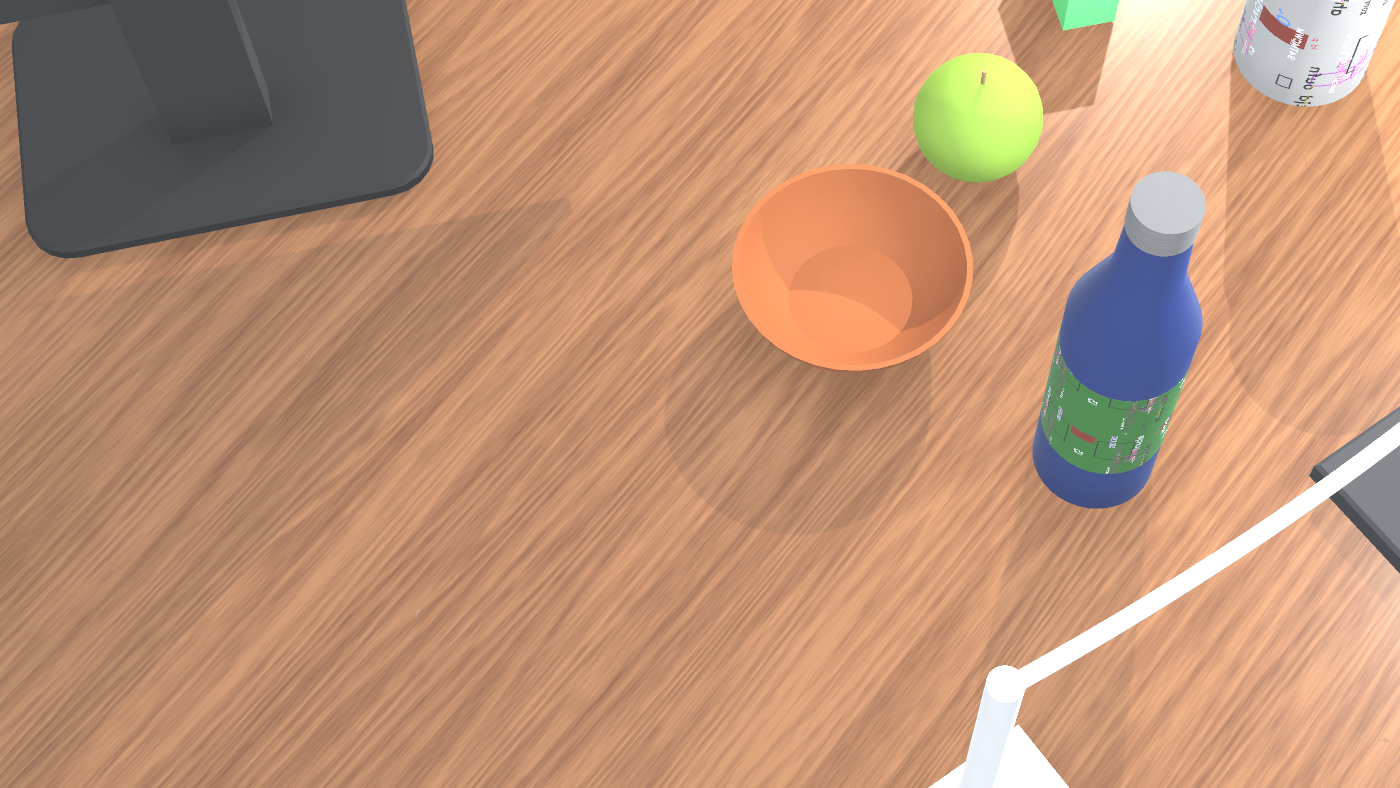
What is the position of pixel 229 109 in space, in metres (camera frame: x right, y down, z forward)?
(-0.251, -0.152, 1.132)

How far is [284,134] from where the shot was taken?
1.15m

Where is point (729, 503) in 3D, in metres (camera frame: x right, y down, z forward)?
(0.015, 0.054, 1.050)

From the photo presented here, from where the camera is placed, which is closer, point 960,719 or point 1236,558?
point 1236,558

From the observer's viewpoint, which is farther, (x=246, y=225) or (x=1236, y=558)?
(x=246, y=225)

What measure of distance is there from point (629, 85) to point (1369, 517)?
0.45 metres

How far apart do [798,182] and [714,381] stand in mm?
112

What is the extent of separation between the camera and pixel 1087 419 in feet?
3.17

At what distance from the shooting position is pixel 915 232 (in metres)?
1.10

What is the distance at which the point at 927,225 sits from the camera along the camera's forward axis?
1093 mm

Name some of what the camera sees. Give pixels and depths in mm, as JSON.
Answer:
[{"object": "bowl", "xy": [852, 268], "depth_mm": 1106}]

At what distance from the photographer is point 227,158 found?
45.02 inches

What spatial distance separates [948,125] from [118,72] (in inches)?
18.06

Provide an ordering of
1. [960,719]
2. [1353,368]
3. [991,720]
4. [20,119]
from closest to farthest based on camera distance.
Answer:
[991,720] → [960,719] → [1353,368] → [20,119]

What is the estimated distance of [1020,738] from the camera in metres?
0.97

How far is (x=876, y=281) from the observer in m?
1.10

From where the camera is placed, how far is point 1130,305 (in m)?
0.90

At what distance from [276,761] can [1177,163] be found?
0.56m
